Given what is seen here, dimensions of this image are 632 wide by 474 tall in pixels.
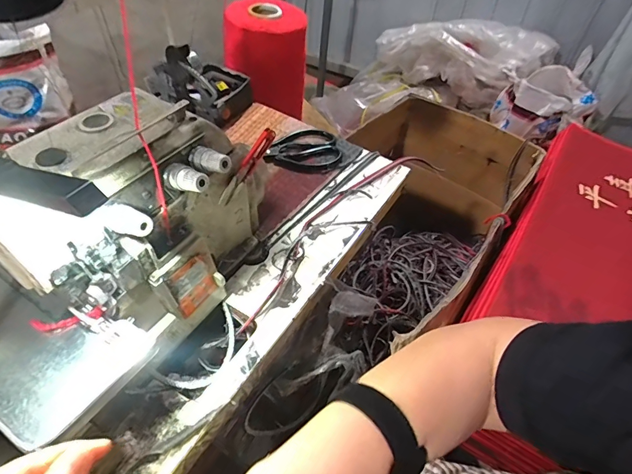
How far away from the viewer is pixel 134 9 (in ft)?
4.389

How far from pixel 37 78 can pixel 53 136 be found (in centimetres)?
92.1

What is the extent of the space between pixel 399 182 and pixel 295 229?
208 mm

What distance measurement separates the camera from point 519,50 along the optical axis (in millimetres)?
1458

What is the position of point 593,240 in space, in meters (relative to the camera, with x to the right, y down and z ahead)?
(0.605, 0.006, 0.852)

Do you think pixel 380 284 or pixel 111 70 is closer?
pixel 380 284

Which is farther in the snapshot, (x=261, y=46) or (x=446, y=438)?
(x=261, y=46)

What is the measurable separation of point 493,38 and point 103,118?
62.33 inches

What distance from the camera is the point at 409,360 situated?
0.996 ft

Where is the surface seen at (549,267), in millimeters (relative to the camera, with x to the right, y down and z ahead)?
(469, 60, 786)

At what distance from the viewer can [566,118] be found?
1.416 m

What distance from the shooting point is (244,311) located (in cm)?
49.7

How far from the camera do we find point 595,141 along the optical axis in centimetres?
105.8

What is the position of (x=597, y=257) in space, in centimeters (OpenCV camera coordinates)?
(59.4, 4.4, 82.3)

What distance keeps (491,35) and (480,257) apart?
1216 mm

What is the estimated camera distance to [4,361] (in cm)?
34.6

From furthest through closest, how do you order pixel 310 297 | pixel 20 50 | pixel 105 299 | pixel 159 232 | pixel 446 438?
pixel 20 50 → pixel 310 297 → pixel 159 232 → pixel 105 299 → pixel 446 438

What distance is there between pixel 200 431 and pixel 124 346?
12.0 cm

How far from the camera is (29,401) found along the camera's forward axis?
325mm

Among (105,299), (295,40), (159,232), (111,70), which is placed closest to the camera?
(105,299)

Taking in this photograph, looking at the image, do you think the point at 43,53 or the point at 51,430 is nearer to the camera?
the point at 51,430

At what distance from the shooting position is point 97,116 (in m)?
0.399

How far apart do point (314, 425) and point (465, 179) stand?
1027mm
